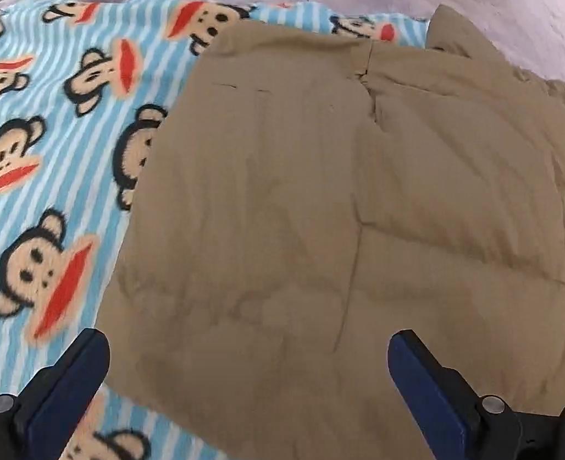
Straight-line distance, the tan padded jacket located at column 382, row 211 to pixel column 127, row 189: 6.1 inches.
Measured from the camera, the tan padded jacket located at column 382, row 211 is 6.6 inches away.
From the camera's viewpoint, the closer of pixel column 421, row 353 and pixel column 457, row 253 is pixel column 421, row 353.
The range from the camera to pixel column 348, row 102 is 7.5 inches.
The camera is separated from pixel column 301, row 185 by 6.8 inches.
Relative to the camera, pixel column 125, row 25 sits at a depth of 9.7 inches.
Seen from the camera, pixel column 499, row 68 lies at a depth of 7.9 inches.
